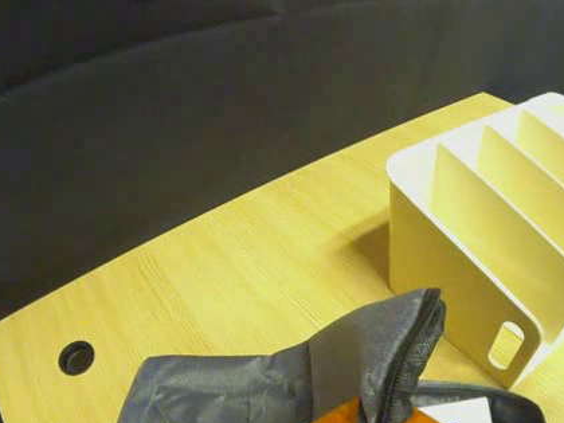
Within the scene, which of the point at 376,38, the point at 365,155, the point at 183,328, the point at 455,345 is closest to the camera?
the point at 455,345

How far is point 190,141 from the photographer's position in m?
0.566

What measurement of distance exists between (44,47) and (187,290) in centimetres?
38.2

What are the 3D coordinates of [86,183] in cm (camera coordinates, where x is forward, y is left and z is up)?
(51.4, 25.4, 4.4)

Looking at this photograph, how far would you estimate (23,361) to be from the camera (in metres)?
0.496

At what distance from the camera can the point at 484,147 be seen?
0.480m

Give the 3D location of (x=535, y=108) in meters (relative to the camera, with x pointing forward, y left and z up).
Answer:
(0.488, -0.330, 0.166)

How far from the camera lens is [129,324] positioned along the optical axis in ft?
1.728

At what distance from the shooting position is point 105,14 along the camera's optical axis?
1.226 feet

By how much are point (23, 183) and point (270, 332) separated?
365 mm

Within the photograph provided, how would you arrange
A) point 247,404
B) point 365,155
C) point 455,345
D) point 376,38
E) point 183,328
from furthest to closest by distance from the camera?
point 365,155 → point 376,38 → point 183,328 → point 455,345 → point 247,404

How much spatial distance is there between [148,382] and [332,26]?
0.551 metres

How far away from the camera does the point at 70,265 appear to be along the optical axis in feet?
1.910

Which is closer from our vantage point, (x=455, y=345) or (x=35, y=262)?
(x=455, y=345)

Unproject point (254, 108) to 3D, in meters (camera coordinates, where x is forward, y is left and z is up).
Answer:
(0.586, 0.042, 0.163)

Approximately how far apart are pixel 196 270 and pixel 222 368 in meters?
0.202

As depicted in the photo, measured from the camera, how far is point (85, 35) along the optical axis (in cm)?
37.9

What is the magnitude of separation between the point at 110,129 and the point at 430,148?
0.372m

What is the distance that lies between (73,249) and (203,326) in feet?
0.773

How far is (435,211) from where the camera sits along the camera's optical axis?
1.641 ft

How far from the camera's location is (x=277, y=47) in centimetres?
52.7

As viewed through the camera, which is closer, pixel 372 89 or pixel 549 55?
pixel 372 89

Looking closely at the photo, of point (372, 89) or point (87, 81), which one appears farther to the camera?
point (372, 89)
